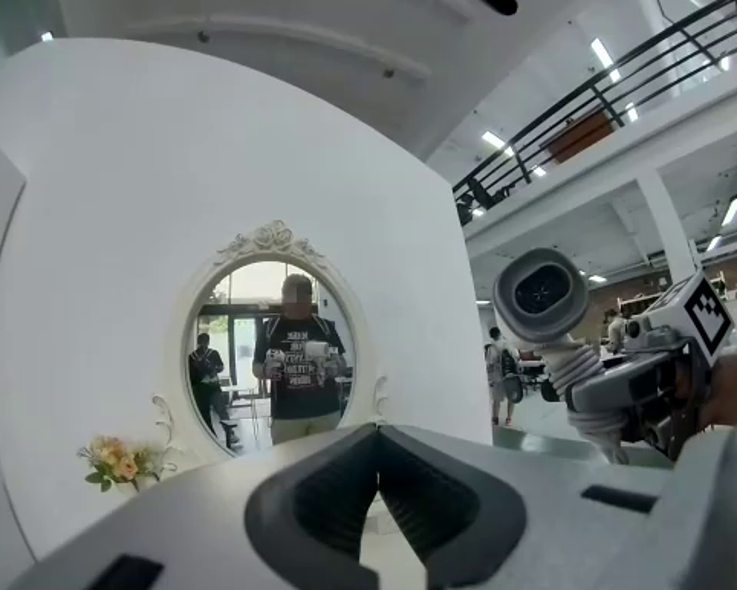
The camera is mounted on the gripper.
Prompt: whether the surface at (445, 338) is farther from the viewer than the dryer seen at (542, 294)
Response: Yep

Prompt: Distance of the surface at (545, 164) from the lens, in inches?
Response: 91.3 inches

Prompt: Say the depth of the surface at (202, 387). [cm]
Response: 47.0 centimetres

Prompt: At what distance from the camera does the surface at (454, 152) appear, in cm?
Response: 466.8 centimetres

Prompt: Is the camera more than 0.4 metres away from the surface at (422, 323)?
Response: Yep

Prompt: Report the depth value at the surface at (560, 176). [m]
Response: 1.926 metres

